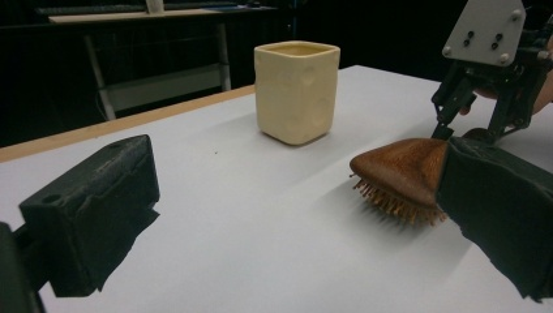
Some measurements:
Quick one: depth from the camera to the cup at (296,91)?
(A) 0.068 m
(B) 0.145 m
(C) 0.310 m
(C)

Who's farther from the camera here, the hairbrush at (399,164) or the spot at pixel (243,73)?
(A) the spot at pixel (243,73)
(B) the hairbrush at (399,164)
(A)

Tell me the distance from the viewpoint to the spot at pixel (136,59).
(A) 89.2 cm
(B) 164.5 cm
(B)

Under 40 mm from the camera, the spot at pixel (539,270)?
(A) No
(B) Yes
(A)

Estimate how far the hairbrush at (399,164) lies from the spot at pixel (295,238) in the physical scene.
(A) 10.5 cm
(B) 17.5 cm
(A)

